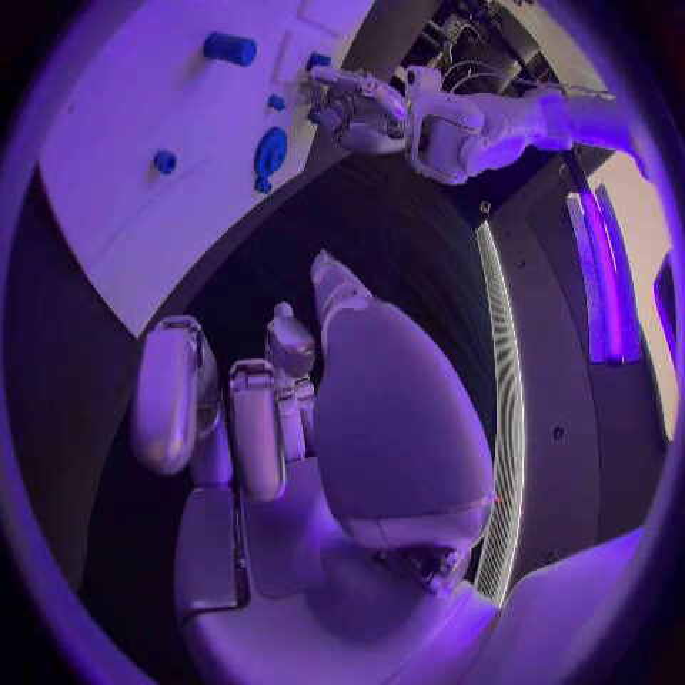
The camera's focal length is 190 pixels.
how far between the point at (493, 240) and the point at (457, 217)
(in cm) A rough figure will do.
56 centimetres
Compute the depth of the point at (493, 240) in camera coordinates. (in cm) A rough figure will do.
187 centimetres
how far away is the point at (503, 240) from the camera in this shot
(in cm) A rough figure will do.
173 centimetres
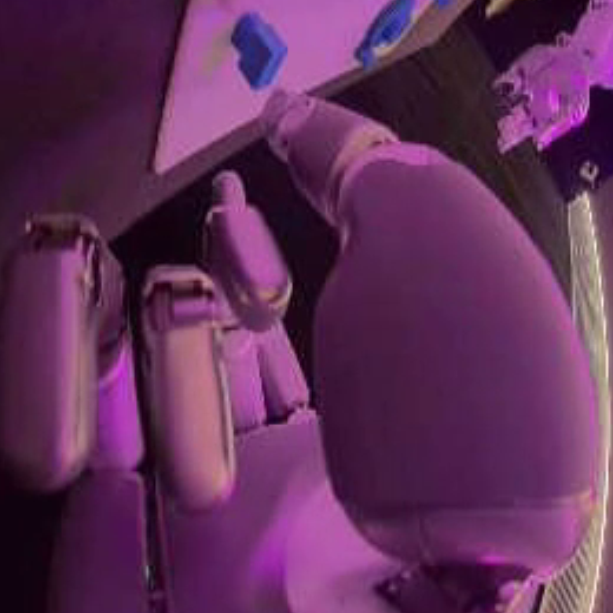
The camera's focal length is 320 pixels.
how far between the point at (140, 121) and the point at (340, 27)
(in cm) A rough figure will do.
16 centimetres
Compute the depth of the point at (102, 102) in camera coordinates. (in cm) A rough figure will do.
11 centimetres
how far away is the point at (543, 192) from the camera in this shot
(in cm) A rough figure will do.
184 centimetres
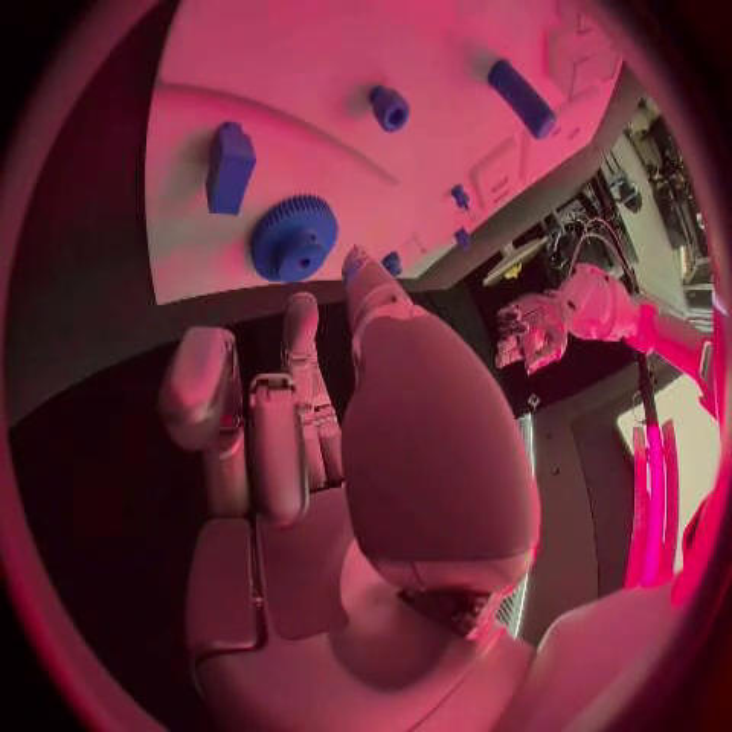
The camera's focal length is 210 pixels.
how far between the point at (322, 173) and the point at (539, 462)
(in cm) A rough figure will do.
266 centimetres
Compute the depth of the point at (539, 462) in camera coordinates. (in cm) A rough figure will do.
164 centimetres
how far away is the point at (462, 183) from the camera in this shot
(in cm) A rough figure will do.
16 centimetres
